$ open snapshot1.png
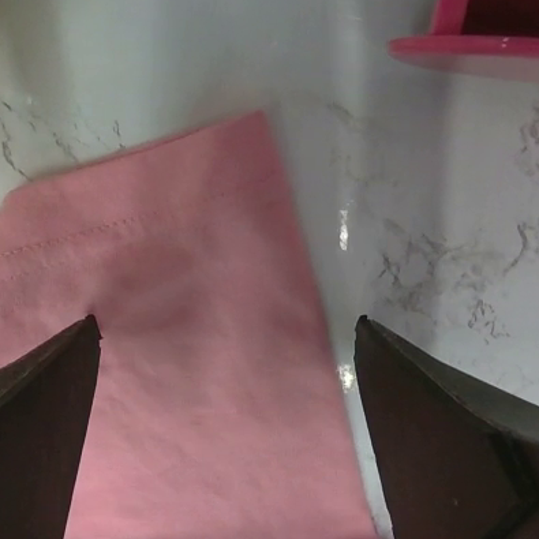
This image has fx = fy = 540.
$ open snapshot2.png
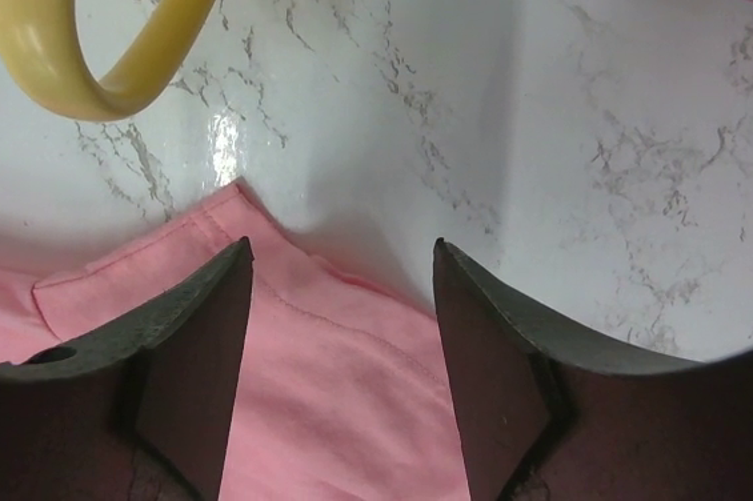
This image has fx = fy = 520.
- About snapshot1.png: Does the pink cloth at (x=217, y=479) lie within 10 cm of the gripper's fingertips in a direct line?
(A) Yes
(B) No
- (A)
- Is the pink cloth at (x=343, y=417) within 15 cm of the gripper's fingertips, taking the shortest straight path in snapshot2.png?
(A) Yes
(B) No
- (A)
